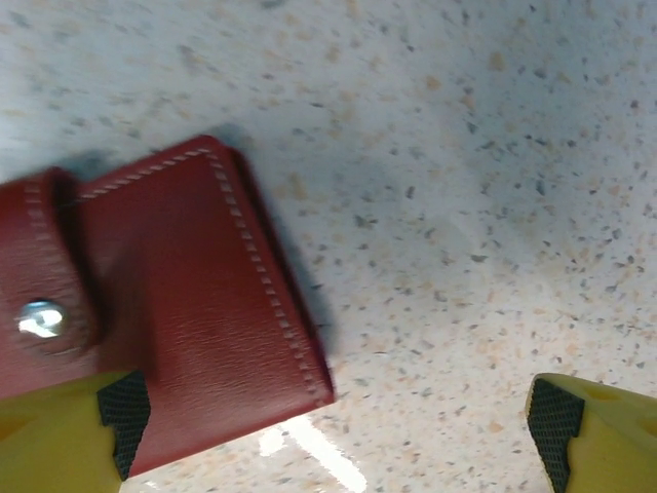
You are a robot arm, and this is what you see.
Question: does the metal snap stud at [42, 319] fall within 10 cm of gripper tips
1: Yes 2: No
Answer: 1

